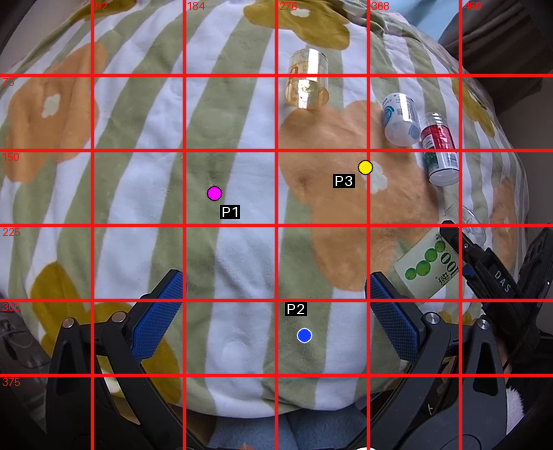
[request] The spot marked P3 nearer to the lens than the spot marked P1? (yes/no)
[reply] No.
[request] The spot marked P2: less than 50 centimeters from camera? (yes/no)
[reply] Yes.
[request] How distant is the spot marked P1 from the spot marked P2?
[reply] 20 centimeters.
